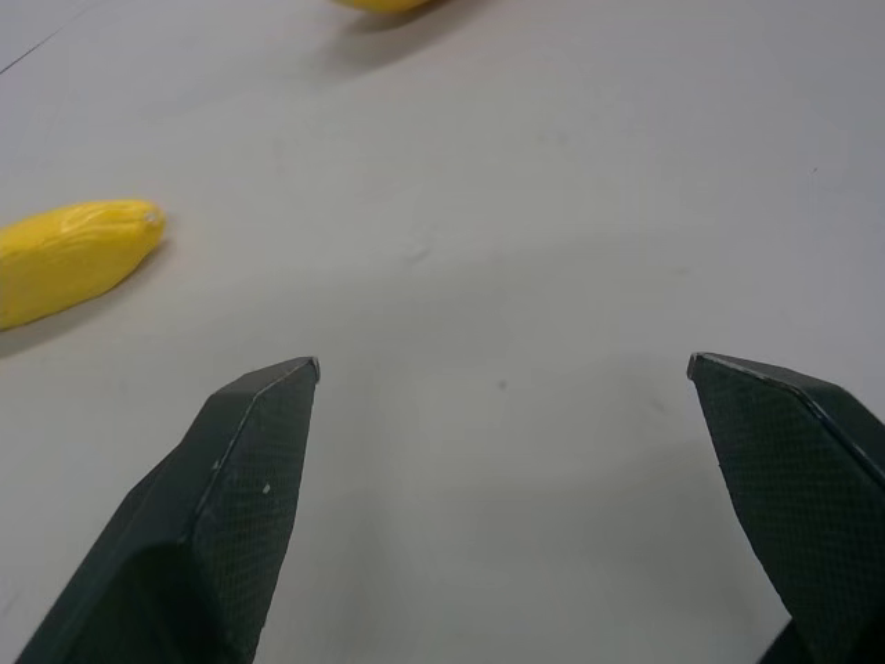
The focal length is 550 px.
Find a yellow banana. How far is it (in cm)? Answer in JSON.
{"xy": [69, 255], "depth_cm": 17.3}
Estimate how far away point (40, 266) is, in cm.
17.2
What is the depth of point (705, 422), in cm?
10.3
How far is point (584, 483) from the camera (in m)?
0.107
